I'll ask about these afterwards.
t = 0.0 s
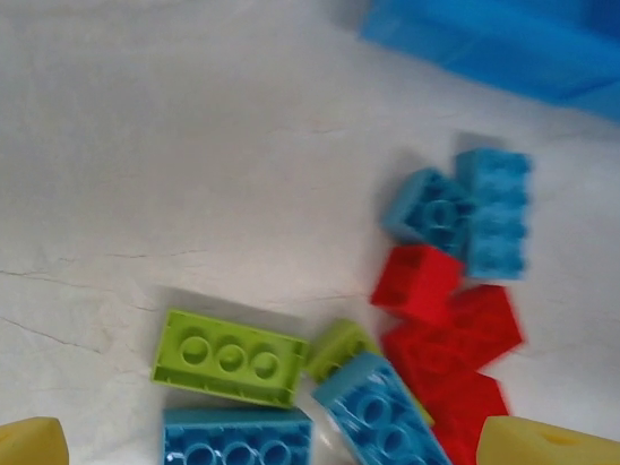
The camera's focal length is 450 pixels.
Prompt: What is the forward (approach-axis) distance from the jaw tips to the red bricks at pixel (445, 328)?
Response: 10.9 centimetres

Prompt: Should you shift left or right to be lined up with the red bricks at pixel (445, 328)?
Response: right

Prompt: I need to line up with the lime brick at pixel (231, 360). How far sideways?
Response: left 1.7 centimetres

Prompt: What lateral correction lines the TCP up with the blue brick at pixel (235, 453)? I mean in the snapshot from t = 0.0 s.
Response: left 1.4 centimetres

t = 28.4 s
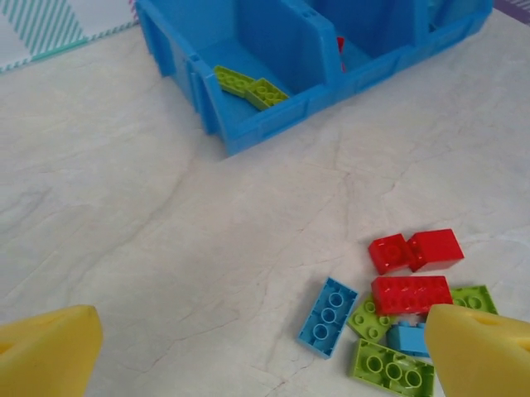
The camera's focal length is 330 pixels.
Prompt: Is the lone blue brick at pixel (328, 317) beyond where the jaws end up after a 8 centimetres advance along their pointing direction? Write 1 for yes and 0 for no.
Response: 1

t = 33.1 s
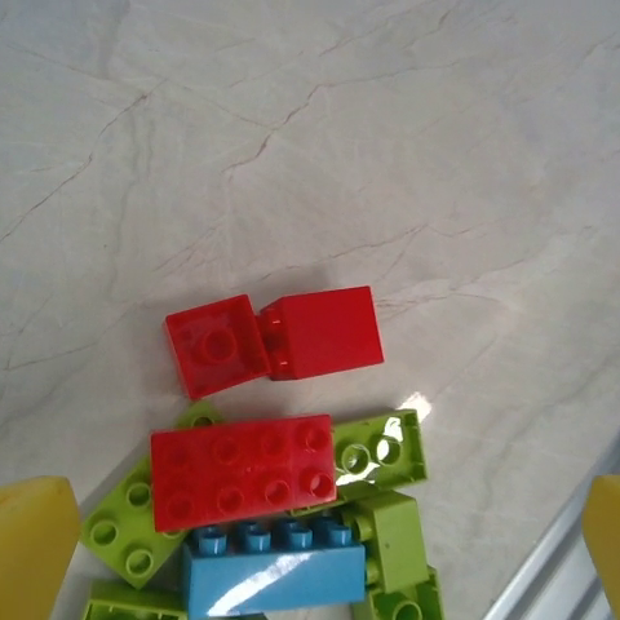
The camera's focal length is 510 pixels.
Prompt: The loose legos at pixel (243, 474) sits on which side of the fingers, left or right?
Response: left

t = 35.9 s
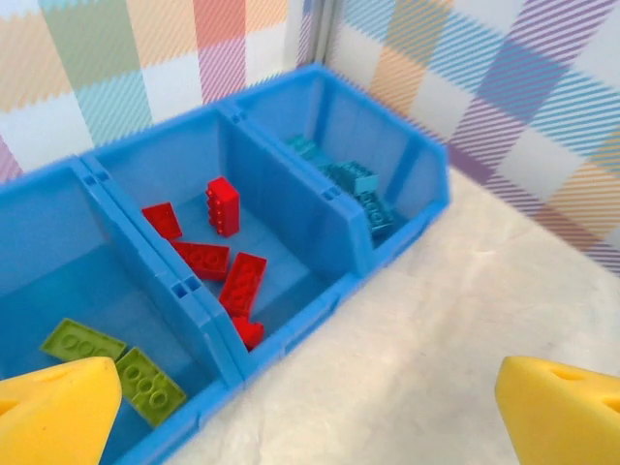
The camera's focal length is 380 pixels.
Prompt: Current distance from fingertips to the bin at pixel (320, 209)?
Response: 27.0 centimetres

